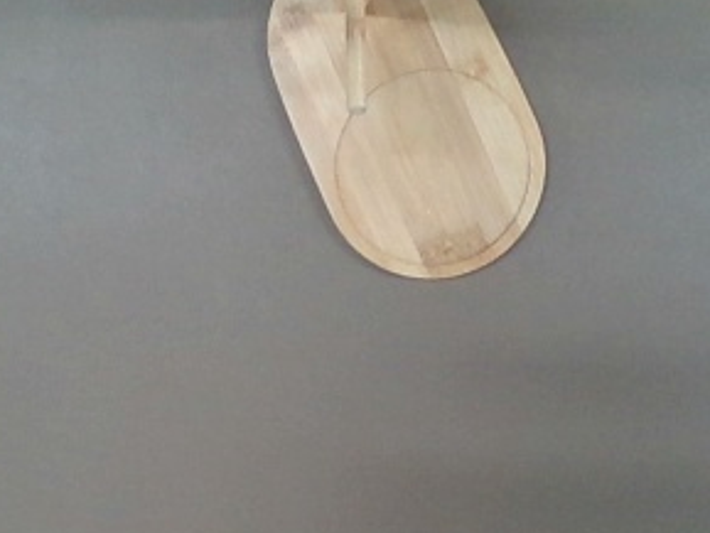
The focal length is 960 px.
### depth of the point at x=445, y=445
About 24.2 inches.

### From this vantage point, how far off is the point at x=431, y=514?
Maybe 24.2 inches.

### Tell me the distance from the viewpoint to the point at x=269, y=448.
It's 24.0 inches away.

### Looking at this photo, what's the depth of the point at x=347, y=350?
Roughly 24.0 inches.

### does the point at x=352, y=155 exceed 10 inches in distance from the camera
Yes.

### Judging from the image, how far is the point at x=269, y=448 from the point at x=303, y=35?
That's roughly 10.2 inches.

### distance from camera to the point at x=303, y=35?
It's 23.3 inches away.

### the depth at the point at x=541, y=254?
Around 24.1 inches.

